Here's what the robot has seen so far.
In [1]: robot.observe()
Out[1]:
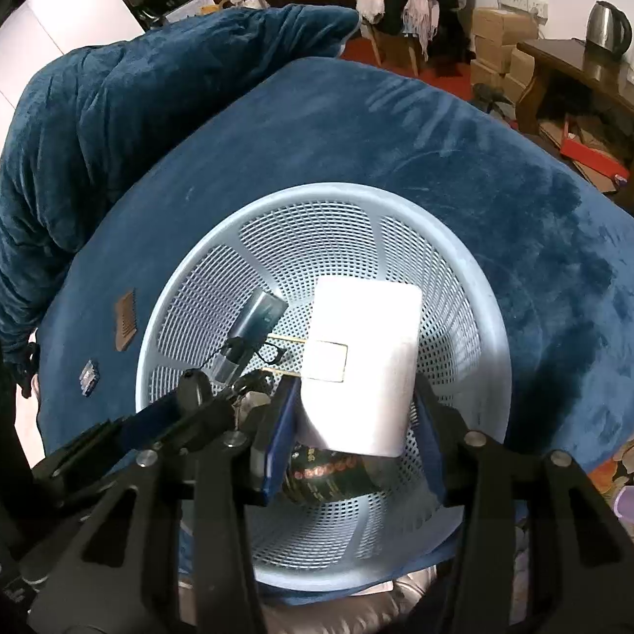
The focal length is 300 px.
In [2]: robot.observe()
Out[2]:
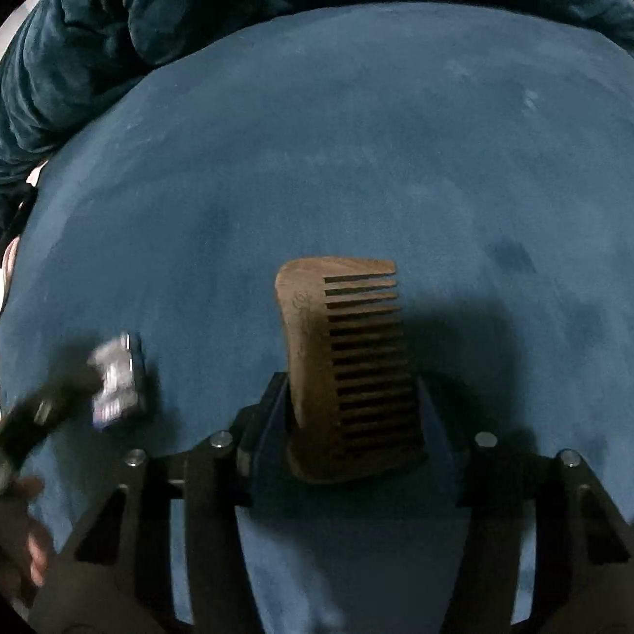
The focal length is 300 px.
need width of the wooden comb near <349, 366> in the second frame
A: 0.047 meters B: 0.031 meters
A

